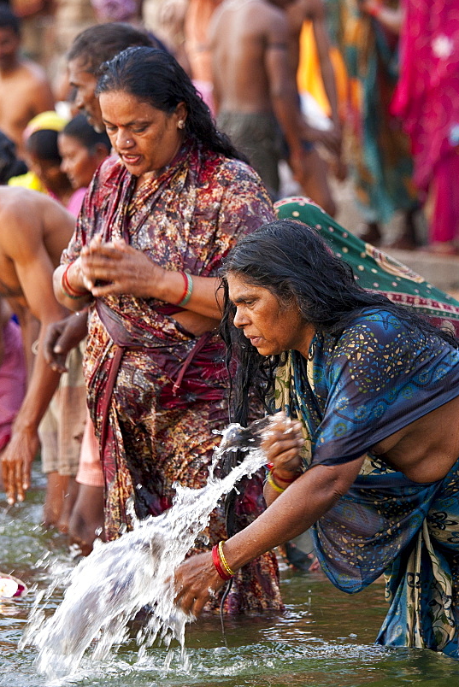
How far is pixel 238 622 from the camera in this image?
27.8 feet

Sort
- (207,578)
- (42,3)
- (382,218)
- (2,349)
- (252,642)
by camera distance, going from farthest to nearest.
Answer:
(42,3) → (382,218) → (2,349) → (252,642) → (207,578)

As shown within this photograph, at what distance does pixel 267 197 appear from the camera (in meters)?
8.21

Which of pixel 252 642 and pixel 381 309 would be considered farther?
pixel 252 642

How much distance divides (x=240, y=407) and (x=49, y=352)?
1.83 metres

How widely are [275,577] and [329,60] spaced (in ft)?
32.7

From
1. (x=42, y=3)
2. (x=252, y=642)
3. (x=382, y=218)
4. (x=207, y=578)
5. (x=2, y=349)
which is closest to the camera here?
(x=207, y=578)

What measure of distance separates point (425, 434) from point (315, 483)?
0.47m

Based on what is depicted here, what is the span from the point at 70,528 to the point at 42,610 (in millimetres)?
1044

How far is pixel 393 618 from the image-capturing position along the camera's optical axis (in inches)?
306

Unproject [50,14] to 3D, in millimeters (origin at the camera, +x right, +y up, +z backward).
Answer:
(-2292, 4207, -33046)

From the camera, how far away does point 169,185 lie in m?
8.25

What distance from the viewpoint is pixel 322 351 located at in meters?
6.95

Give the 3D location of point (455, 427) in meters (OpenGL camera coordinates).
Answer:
(0.61, -0.23, -7.05)

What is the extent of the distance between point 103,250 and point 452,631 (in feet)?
5.04

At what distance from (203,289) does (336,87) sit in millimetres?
10917

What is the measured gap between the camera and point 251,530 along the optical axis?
6.79 metres

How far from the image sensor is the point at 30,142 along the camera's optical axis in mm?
12712

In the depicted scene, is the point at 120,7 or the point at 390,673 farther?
the point at 120,7

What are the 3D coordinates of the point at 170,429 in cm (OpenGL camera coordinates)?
(-19, -28, -847)

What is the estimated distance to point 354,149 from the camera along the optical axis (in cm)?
1956

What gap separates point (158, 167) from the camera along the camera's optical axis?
825 centimetres
